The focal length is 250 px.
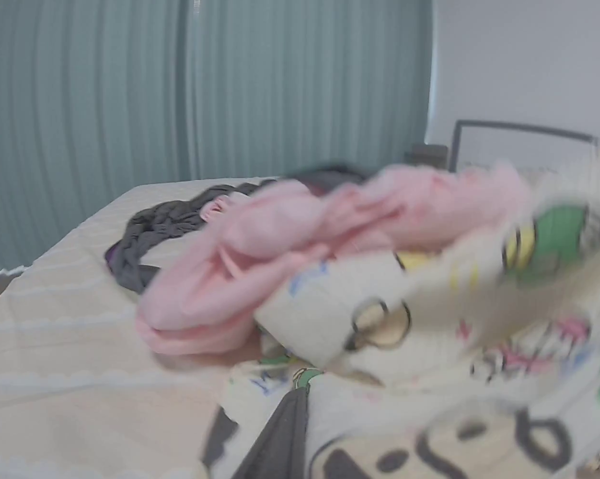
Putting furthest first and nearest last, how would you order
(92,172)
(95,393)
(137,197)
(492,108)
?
(492,108) → (92,172) → (137,197) → (95,393)

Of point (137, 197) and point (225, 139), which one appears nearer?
point (137, 197)

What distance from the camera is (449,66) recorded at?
4.803 ft

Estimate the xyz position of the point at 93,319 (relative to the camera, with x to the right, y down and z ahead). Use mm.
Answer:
(-198, 72, 187)

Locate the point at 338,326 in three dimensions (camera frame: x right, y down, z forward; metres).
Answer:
(0.016, 0.036, 0.098)

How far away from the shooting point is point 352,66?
1401 millimetres

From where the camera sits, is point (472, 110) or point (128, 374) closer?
point (128, 374)

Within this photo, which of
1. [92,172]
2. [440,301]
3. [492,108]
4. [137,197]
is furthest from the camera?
[492,108]

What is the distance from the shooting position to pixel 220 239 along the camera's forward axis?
0.436 feet

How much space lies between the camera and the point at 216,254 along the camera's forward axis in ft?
0.439

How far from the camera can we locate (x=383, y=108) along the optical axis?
1.611m

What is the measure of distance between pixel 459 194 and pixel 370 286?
7.1 cm

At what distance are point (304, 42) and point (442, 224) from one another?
162.1cm

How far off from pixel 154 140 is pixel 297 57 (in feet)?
3.034

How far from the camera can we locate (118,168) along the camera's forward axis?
1154 millimetres

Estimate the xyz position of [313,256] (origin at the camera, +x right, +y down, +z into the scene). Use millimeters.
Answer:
(6, 8, 120)

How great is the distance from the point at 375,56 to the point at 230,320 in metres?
1.901

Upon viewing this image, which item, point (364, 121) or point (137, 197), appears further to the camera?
point (364, 121)

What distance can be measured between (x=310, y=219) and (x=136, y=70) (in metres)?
1.508

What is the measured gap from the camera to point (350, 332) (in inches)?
3.79

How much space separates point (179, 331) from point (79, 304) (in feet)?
0.592

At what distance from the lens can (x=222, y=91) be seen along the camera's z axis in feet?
3.962

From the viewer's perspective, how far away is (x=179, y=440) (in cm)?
10.1
